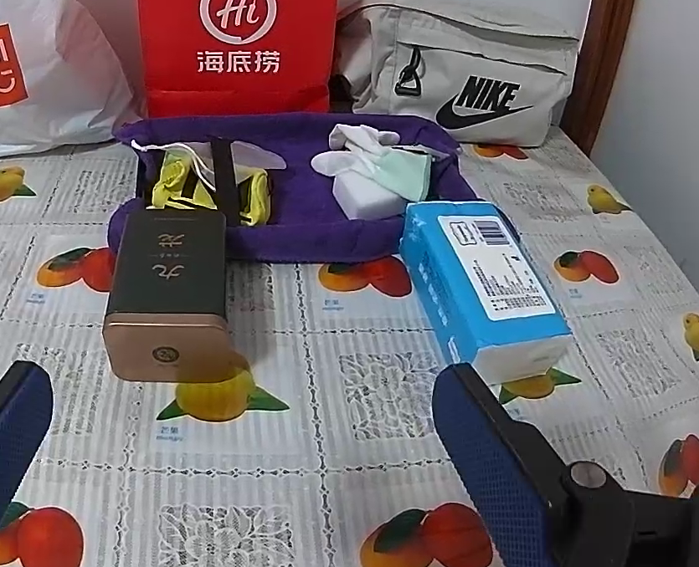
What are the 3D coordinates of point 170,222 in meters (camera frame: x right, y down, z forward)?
(-0.133, -0.045, 0.367)

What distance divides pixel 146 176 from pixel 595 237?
1.651 ft

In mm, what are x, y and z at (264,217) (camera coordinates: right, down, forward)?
(-76, -58, 451)

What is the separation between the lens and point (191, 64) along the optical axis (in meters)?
0.53

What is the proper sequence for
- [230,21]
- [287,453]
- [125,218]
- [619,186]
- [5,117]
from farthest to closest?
[619,186]
[230,21]
[5,117]
[125,218]
[287,453]

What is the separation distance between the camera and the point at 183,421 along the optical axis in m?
0.32

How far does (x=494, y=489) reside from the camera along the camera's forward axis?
3.69 inches

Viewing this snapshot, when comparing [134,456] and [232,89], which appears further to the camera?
[232,89]

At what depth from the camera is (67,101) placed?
460 millimetres

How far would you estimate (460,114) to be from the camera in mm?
626

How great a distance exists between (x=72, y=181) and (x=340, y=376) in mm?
349

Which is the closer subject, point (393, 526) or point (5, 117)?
point (393, 526)

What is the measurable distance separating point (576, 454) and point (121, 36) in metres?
0.70

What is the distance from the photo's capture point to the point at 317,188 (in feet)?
1.73

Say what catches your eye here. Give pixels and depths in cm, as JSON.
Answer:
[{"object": "grey Nike bag", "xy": [460, 82], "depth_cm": 60.2}, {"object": "red paper bag", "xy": [235, 7], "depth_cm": 49.5}]

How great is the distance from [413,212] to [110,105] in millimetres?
363

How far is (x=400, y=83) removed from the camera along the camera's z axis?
601mm

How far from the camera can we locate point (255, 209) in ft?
1.47
